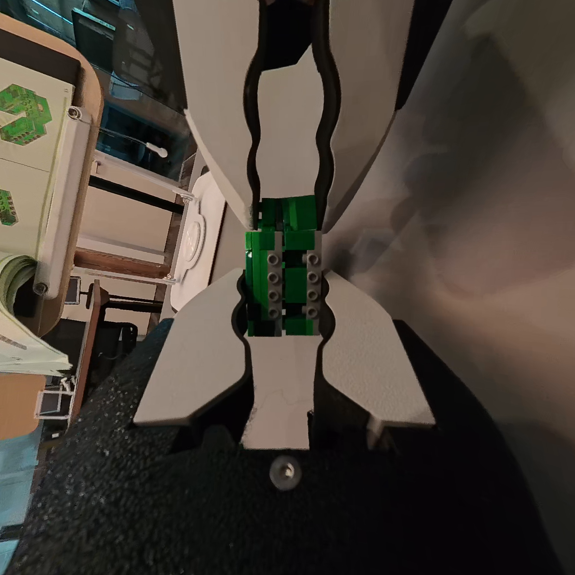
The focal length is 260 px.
Q: Need depth of the surface at (400, 387) from the camera. In inches, please. Just the number.
A: 2.8
Q: Need depth of the surface at (249, 77) from the camera. In inches, please. Just the number.
A: 3.5
Q: Need depth of the surface at (77, 287) from the camera. In inches, please. Just the number.
A: 92.2
Q: Need depth of the surface at (281, 401) from the camera. In inches, please. Just the number.
A: 7.7
Q: Need depth of the surface at (200, 408) from the camera. In inches, please. Just the number.
A: 2.5
Q: Need depth of the surface at (348, 26) from the camera. In inches, please. Just the number.
A: 3.2
Q: What's the camera depth reading for the surface at (209, 387), in inches? Just the number.
A: 2.7
Q: What's the as-the-crow-flies distance from the surface at (348, 26) to the surface at (281, 401), in inches? Just the number.
A: 8.0
